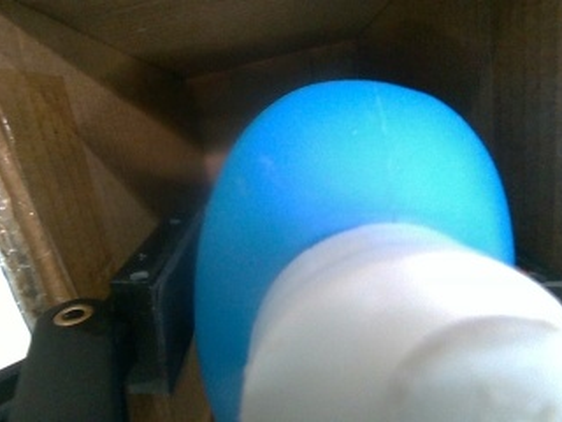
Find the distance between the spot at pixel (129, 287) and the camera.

Its depth is about 2.9 in.

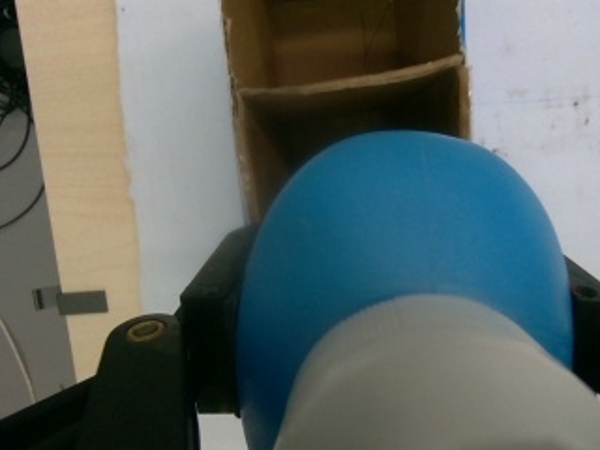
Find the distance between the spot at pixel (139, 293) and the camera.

Its depth is about 15.4 in.

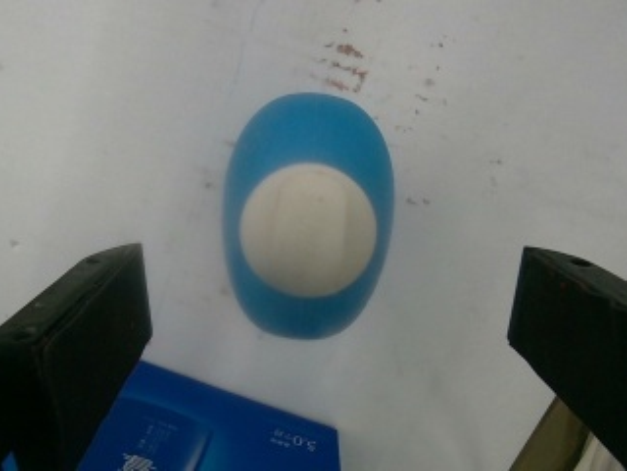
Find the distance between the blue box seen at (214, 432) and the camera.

Its depth is about 10.8 in.

